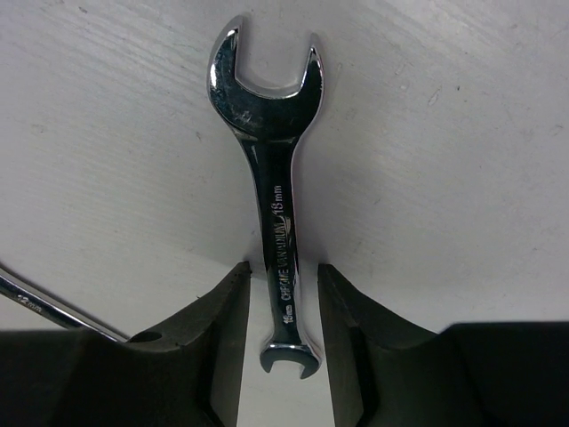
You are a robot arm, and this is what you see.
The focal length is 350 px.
Input: Euclidean distance, fingertips → the wrench at pixel (268, 120)?
Output: 7cm
